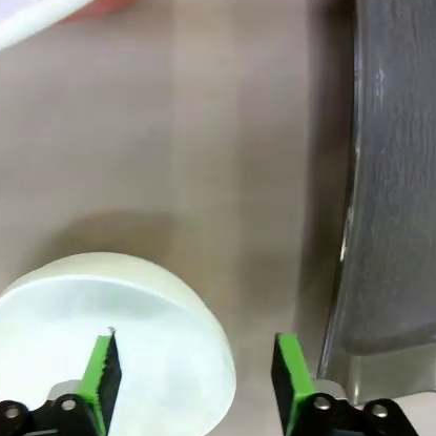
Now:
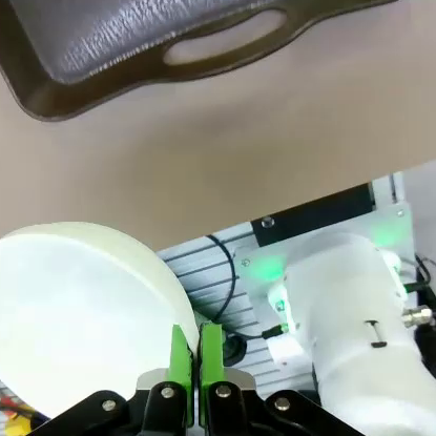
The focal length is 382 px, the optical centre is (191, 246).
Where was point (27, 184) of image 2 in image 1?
[225, 418]
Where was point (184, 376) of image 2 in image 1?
on the gripper
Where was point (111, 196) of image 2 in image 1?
out of view
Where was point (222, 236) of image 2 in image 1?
hidden
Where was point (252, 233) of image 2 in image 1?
hidden
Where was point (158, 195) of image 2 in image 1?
out of view
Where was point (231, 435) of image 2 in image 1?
on the gripper
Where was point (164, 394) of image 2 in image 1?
on the gripper
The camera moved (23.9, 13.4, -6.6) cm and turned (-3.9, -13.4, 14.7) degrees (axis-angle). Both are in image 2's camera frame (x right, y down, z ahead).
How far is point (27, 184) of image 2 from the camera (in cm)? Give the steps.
Same point in image 1: (225, 418)
Lens distortion: too large to triangulate
Depth by eye ~ 29.5 cm
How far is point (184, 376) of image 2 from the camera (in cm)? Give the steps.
Same point in image 1: it moves with the camera, so can't triangulate
Depth by eye ~ 11.3 cm
